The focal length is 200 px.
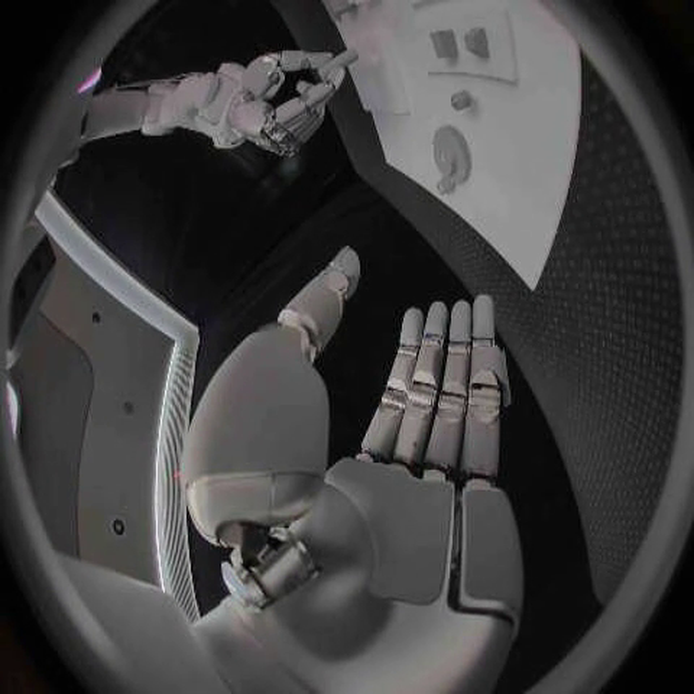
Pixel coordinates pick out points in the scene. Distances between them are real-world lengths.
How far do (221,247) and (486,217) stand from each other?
5.702 ft

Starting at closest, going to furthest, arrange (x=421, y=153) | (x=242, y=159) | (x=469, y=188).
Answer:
(x=469, y=188)
(x=421, y=153)
(x=242, y=159)

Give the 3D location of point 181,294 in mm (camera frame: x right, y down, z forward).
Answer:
(-1580, -406, 1434)

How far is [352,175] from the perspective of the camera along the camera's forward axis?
1.305m

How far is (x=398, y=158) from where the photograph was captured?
0.319 meters

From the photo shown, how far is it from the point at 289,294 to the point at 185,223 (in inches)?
36.07

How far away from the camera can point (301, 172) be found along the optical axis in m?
1.154

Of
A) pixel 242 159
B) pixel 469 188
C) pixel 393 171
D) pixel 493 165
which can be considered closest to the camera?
pixel 493 165

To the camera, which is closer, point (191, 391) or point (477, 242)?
point (477, 242)

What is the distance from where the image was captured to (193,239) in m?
1.135

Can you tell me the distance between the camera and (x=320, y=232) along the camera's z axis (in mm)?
1396

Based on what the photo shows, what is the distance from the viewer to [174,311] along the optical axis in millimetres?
1552

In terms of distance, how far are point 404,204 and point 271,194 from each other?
3.901 ft

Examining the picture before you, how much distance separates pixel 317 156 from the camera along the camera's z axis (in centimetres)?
110.1

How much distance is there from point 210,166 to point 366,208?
3.500 ft

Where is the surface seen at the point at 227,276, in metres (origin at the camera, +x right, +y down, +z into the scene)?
(-1.120, -0.526, 1.574)

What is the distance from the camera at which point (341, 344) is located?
0.878 metres

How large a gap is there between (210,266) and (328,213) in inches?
42.46

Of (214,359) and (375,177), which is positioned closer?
(375,177)

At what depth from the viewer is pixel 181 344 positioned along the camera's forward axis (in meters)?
1.622

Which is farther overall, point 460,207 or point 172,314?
point 172,314

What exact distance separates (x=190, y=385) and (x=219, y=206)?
4.618 feet

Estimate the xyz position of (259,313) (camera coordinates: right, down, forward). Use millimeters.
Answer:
(-696, -218, 1433)
